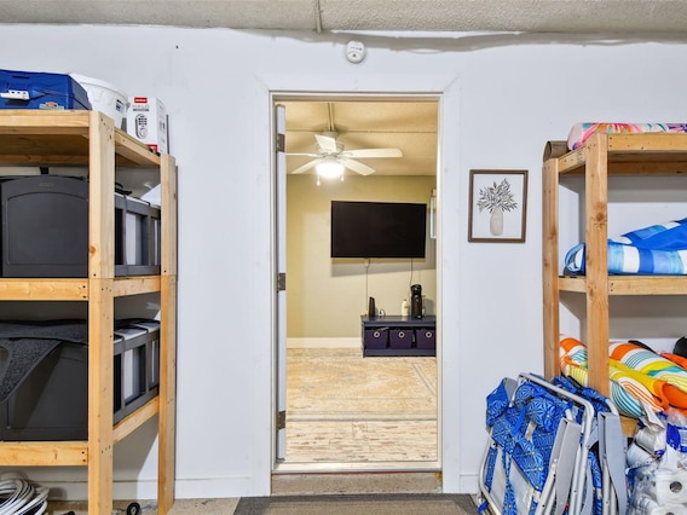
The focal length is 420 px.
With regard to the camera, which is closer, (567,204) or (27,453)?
(27,453)

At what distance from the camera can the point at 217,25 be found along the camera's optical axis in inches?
78.7

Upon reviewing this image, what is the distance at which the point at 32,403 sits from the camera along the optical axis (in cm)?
150

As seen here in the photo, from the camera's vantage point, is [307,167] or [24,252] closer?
[24,252]

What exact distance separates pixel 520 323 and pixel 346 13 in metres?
1.64

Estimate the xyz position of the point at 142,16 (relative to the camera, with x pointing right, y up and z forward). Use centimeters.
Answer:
(-91, 110, 194)

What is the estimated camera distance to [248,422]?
200cm

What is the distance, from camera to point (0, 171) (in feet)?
6.69

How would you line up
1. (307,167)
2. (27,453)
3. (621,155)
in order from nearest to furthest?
(27,453) < (621,155) < (307,167)

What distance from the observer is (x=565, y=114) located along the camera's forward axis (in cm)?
199

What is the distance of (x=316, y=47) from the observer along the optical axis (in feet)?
6.59

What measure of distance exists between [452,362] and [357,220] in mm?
3357

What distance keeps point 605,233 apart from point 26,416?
7.16 ft

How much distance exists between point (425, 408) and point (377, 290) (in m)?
2.37

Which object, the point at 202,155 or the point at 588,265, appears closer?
the point at 588,265

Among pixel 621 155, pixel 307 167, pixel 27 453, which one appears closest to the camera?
pixel 27 453

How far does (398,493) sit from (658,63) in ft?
7.93

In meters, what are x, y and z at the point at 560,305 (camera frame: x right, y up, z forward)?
(1.06, -0.23, 2.00)

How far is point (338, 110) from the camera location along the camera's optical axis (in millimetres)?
3365

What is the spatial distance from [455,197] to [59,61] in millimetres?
1979

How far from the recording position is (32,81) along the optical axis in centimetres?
146

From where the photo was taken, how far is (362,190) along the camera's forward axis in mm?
5346

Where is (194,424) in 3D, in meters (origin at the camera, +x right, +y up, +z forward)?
(-0.70, -0.79, 2.00)
